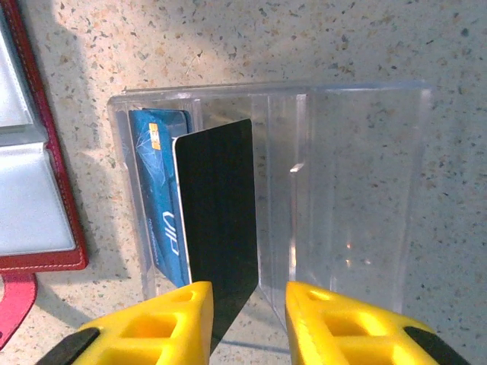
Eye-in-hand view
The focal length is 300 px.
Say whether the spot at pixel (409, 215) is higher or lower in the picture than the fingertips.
In the picture, the spot at pixel (409, 215) appears higher than the fingertips.
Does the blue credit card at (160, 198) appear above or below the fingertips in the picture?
The blue credit card at (160, 198) appears above the fingertips in the picture.
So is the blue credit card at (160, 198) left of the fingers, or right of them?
My answer: left.
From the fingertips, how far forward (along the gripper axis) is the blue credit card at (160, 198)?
Roughly 4.7 centimeters.
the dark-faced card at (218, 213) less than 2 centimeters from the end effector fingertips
Nope
